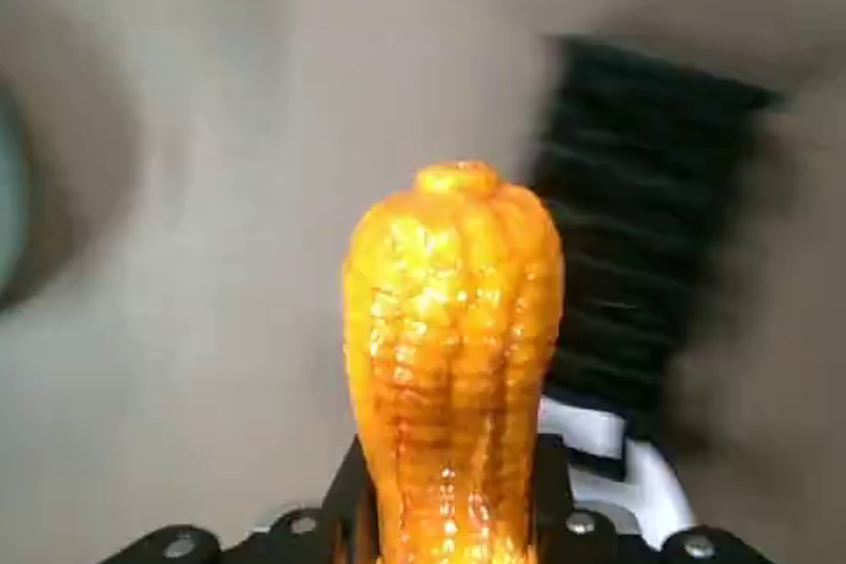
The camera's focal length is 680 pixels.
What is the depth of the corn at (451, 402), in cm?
12.8
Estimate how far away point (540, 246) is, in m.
0.125
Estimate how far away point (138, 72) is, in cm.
45.4
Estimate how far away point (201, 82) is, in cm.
44.8
